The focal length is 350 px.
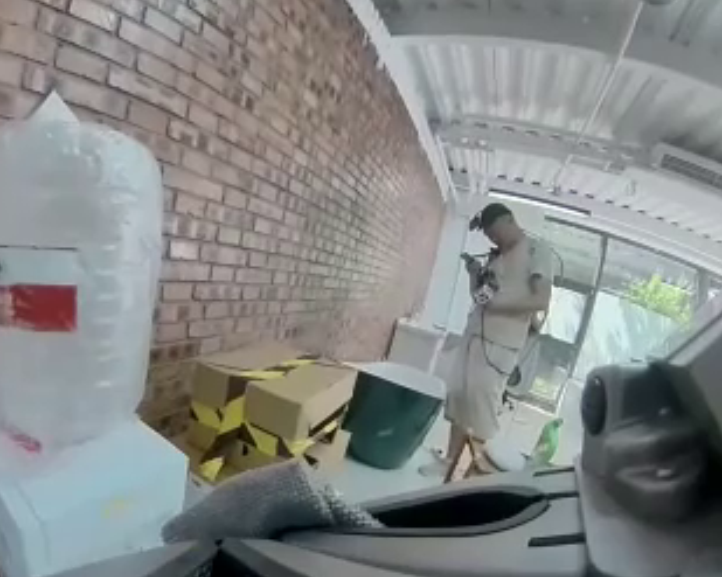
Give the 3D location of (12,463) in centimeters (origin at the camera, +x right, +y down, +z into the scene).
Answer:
(-42.2, 21.5, 25.8)

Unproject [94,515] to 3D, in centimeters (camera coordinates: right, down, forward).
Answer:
(-34.2, 30.9, 31.8)

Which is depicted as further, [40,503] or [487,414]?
[487,414]

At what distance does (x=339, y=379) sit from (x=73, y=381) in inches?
24.36

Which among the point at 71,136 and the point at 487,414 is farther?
the point at 487,414

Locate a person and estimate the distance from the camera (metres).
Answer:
(496, 323), 2.059 metres

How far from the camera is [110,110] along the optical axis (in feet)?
2.107

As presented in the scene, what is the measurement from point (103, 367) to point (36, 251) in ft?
0.558

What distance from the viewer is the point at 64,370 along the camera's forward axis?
306 millimetres

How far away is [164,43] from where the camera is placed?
759 millimetres

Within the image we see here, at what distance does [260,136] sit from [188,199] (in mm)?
406

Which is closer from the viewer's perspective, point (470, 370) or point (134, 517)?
point (134, 517)

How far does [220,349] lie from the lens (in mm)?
1062

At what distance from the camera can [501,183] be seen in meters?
4.018

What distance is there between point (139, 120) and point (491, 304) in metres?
1.895

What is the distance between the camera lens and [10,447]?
0.848 ft

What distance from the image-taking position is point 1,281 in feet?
0.874

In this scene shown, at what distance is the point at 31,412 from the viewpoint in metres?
0.276
